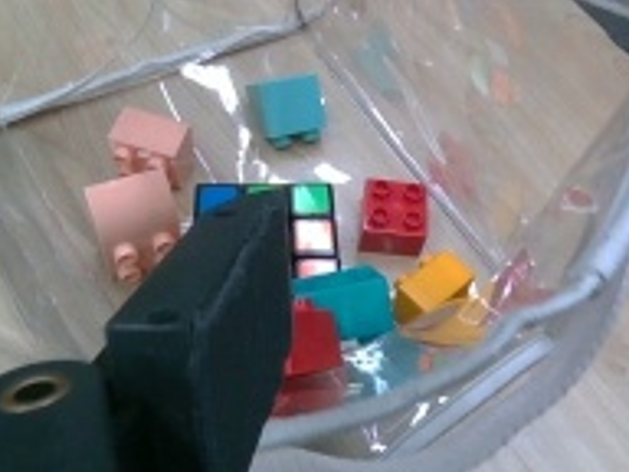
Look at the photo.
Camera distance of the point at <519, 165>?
About 38.8cm.
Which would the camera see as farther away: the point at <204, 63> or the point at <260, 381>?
The point at <204, 63>.
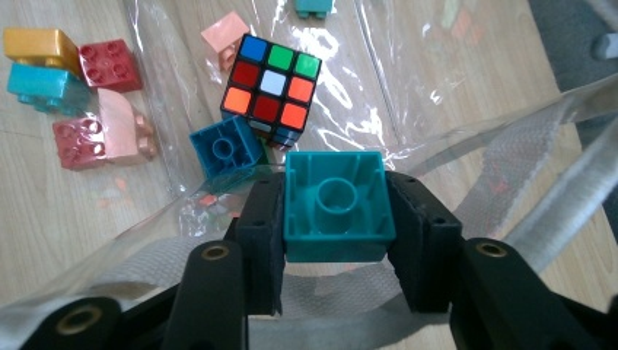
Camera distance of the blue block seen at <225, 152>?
About 20.0cm.
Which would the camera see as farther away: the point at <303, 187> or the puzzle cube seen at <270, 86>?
The puzzle cube seen at <270, 86>.
